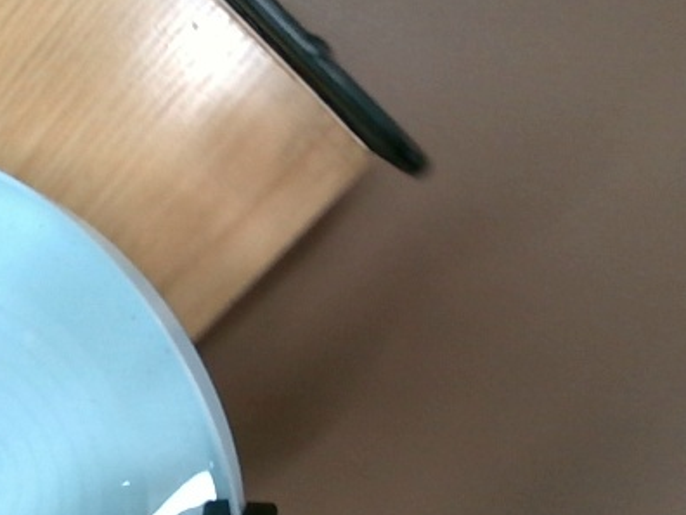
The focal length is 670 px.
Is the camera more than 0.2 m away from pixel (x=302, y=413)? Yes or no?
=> Yes.
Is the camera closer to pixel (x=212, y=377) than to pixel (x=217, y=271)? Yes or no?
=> No.
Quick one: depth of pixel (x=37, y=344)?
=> 0.173 m.
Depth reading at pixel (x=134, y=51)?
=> 0.200 m.
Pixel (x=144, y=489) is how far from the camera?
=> 0.170 m.
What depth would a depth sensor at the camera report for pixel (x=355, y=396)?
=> 0.398 m.
